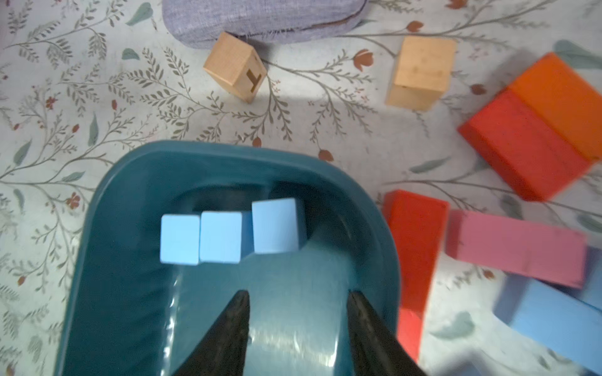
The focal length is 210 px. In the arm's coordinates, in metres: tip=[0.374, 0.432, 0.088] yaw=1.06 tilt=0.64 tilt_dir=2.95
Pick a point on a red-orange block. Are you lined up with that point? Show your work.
Red-orange block: pixel (537, 130)
Going straight down, the gripper lands at: (319, 270)
Error right in the picture ≈ 0.131 m
Error up in the picture ≈ 0.085 m
Picture right, in the arm's axes = (cos(yaw), sin(yaw)) = (cos(1.06), sin(1.06)) = (0.489, 0.872)
Picture up, in the arm's axes = (-sin(yaw), cos(yaw)) = (-0.872, 0.489)
Move = error right × picture right + error up × picture up = 0.131 × (0.489, 0.872) + 0.085 × (-0.872, 0.489) = (-0.010, 0.156) m
Target = tip + move = (0.374, 0.432) + (-0.010, 0.156) = (0.364, 0.588) m
Distance to move = √((-0.010)² + 0.156²) = 0.156 m
Lined up (within 0.02 m)? 0.156 ≥ 0.02, so no
